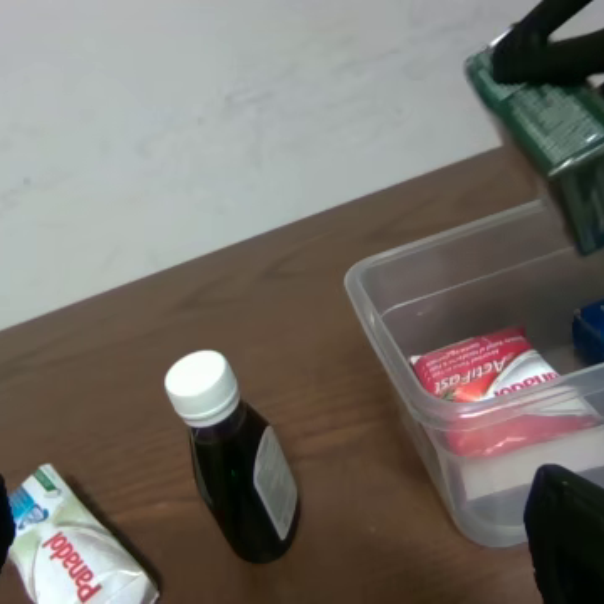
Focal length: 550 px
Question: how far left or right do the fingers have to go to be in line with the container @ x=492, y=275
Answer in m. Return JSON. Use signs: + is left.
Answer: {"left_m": -0.137}

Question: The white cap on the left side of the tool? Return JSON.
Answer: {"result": true}

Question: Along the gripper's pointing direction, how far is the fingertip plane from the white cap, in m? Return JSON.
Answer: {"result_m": 0.128}

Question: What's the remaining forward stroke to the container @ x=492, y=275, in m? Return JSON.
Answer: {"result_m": 0.218}

